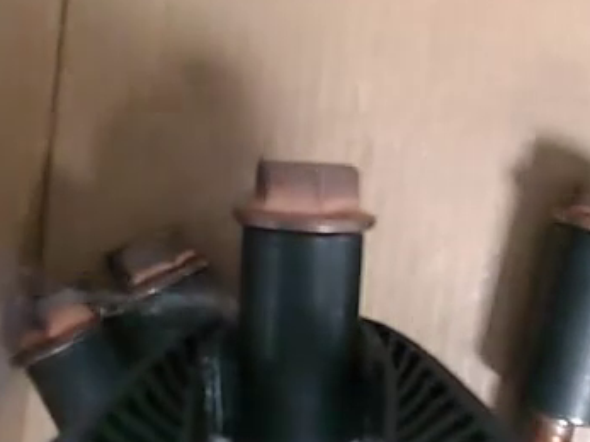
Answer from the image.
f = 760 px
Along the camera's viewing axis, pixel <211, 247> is 0.156 metres out.
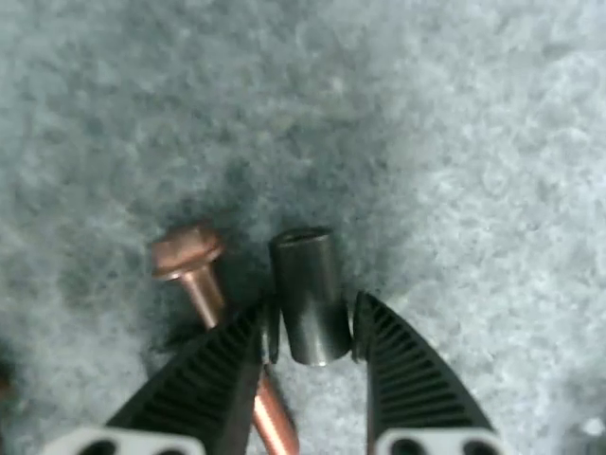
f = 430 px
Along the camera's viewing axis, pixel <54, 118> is 0.109 metres out.
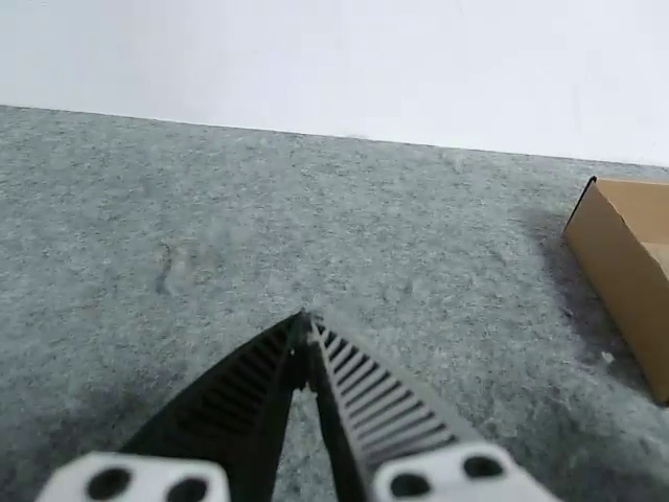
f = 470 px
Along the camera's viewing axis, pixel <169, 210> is 0.331 metres out.
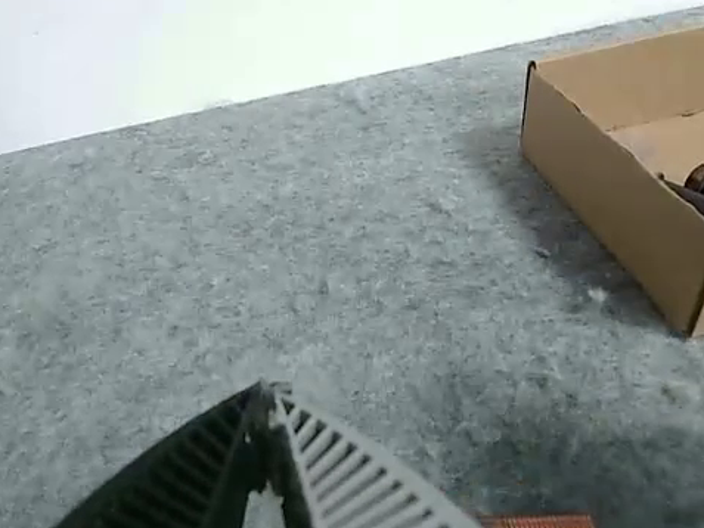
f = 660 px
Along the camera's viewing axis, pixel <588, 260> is 0.298 metres out.
